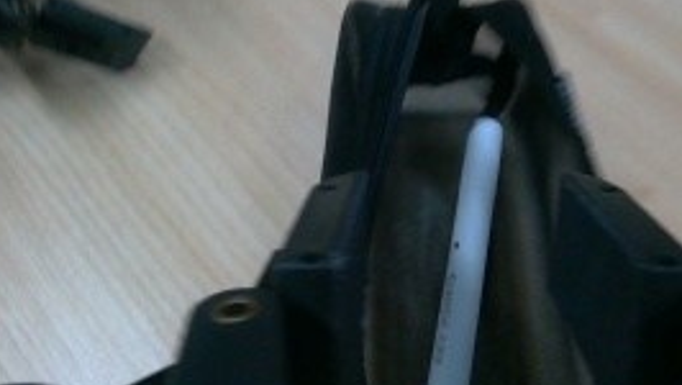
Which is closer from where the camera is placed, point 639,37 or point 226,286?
point 226,286

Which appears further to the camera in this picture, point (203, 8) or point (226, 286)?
point (203, 8)

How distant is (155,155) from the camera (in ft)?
0.769

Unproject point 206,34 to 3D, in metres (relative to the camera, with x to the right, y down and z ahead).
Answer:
(-0.061, -0.072, 0.263)

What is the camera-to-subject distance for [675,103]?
223 mm

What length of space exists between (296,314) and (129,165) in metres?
0.177

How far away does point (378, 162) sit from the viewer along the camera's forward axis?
0.419 feet

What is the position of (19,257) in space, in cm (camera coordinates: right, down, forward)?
(-11.7, 2.4, 21.8)

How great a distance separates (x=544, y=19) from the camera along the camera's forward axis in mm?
251

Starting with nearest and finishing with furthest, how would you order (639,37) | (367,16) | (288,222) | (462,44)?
(367,16), (462,44), (288,222), (639,37)

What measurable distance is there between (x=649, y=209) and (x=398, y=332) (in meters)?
0.108

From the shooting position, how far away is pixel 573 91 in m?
0.231

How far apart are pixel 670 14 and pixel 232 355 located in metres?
0.268

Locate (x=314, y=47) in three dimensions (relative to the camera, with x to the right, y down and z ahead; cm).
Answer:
(-1.1, -6.5, 25.4)

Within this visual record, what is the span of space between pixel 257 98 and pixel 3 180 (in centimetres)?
10.3

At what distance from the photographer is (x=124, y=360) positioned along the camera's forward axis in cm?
19.6

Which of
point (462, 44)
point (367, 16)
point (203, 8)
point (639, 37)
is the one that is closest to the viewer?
point (367, 16)

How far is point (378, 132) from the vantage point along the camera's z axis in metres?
0.138

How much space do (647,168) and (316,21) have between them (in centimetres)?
15.9

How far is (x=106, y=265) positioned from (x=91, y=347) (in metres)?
0.030

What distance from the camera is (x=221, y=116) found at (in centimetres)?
24.0

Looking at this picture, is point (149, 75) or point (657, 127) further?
point (149, 75)

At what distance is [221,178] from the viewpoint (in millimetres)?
226
